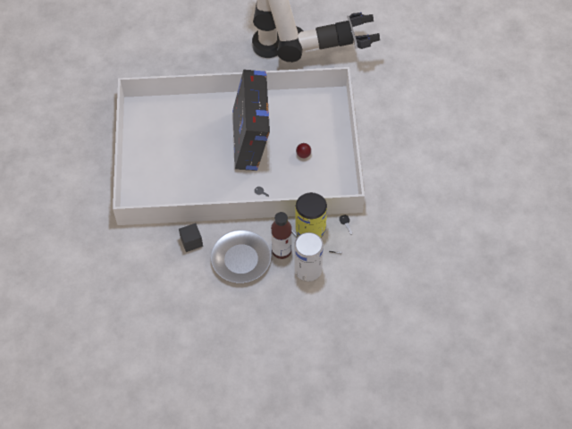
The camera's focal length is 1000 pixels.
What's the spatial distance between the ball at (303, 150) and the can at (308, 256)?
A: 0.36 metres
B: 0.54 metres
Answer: A
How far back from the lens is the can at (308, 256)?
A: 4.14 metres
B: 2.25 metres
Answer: B
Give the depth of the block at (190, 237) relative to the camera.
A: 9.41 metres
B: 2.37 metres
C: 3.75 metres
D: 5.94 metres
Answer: B
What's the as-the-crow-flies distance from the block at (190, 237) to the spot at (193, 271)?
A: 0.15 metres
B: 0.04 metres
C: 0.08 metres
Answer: C
